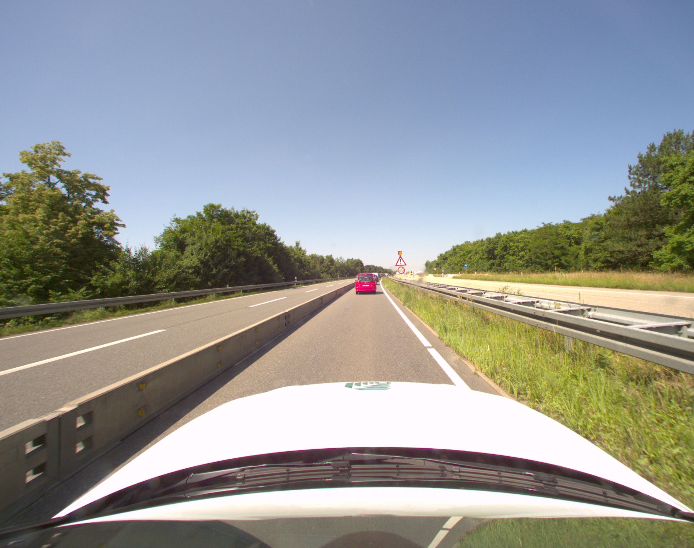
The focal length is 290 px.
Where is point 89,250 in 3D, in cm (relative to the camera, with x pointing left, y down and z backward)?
(1414, -129, -1666)

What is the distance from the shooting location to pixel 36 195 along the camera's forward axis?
15.7m

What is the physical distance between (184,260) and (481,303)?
2239cm

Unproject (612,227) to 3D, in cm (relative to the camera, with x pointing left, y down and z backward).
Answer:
(-2881, -492, -2912)

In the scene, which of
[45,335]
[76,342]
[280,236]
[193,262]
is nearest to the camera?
[76,342]

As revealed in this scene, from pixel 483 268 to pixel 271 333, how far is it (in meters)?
70.2

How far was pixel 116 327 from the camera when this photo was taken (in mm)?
9491

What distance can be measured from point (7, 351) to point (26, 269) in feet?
32.0

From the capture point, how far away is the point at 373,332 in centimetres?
747

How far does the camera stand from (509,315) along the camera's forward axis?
16.9ft

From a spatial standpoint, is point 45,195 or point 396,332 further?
point 45,195

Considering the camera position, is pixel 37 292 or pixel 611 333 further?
pixel 37 292

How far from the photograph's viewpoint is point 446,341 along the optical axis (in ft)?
20.2

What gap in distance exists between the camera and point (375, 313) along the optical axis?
1103 centimetres

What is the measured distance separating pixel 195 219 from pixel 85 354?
1007 inches

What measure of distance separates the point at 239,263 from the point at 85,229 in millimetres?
10882

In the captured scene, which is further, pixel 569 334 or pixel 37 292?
pixel 37 292

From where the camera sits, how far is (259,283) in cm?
3295

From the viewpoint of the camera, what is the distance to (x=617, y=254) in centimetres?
2807

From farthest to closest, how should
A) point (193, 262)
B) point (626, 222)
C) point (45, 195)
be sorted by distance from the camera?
point (626, 222)
point (193, 262)
point (45, 195)

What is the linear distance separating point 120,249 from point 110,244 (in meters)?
2.73

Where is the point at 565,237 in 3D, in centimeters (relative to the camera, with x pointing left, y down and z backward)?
(-4168, -687, -5184)

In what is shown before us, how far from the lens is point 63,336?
8345 millimetres
